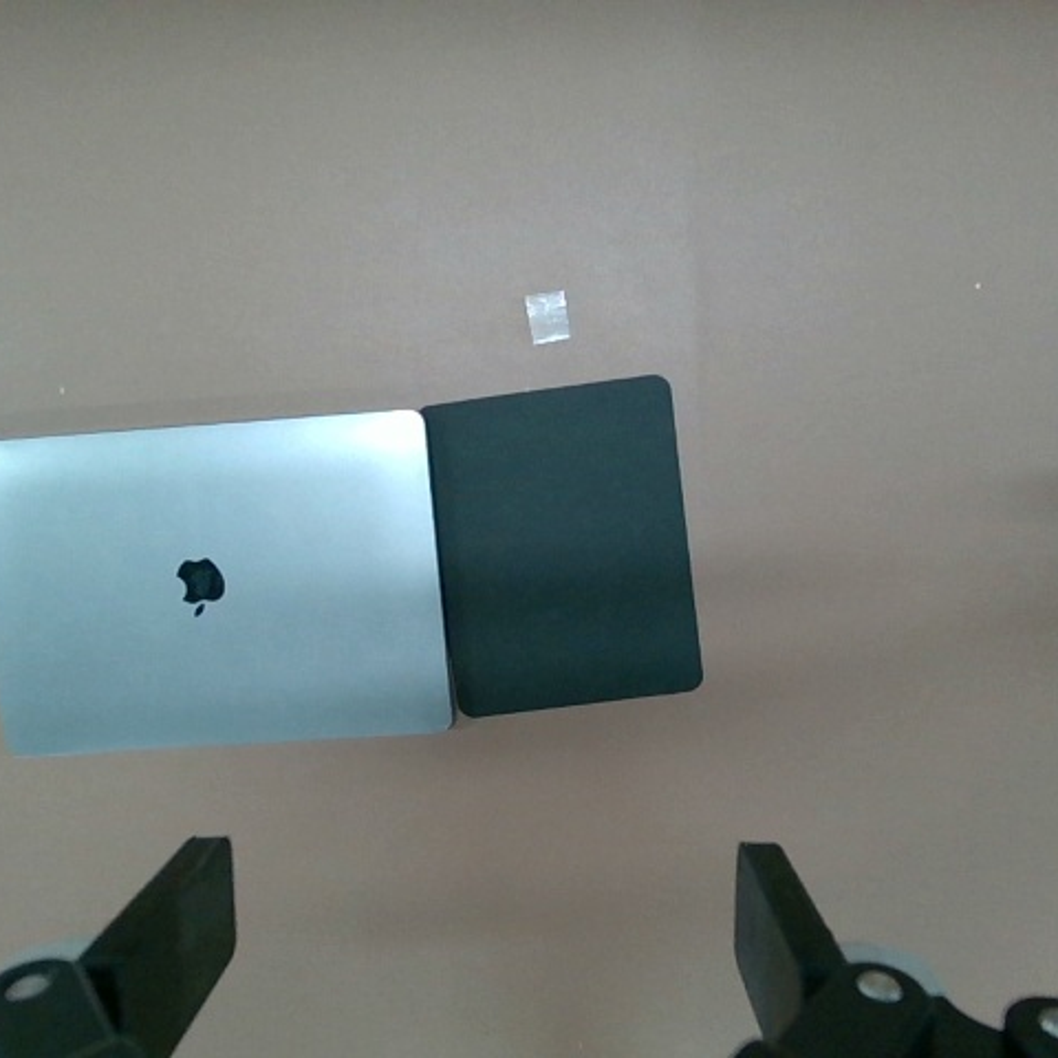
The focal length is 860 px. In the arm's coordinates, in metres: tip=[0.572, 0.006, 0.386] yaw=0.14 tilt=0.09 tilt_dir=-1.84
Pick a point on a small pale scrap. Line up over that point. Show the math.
Small pale scrap: at (545, 307)
Spot straight below the gripper: (546, 530)
Error right in the picture ≈ 0.001 m
Error up in the picture ≈ 0.139 m
Picture right, in the arm's axes = (cos(yaw), sin(yaw)) = (cos(0.14), sin(0.14)) = (0.990, 0.140)
Picture up, in the arm's axes = (-sin(yaw), cos(yaw)) = (-0.140, 0.990)
Move = error right × picture right + error up × picture up = 0.001 × (0.990, 0.140) + 0.139 × (-0.140, 0.990) = (-0.018, 0.138) m
Goal = tip + move = (0.572, 0.006) + (-0.018, 0.138) = (0.554, 0.144) m
Distance to move = √((-0.018)² + 0.138²) = 0.139 m
Already lined up (within 0.02 m)? 0.139 ≥ 0.02, so no
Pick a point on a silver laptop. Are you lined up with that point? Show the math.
Silver laptop: at (197, 585)
Spot straight below the gripper: (546, 530)
Error right in the picture ≈ -0.222 m
Error up in the picture ≈ -0.029 m
Picture right, in the arm's axes = (cos(yaw), sin(yaw)) = (cos(0.14), sin(0.14)) = (0.990, 0.140)
Picture up, in the arm's axes = (-sin(yaw), cos(yaw)) = (-0.140, 0.990)
Move = error right × picture right + error up × picture up = -0.222 × (0.990, 0.140) + (-0.029) × (-0.140, 0.990) = (-0.216, -0.060) m
Goal = tip + move = (0.572, 0.006) + (-0.216, -0.060) = (0.356, -0.054) m
Distance to move = √((-0.216)² + (-0.060)²) = 0.224 m
Lined up (within 0.02 m)? 0.224 ≥ 0.02, so no
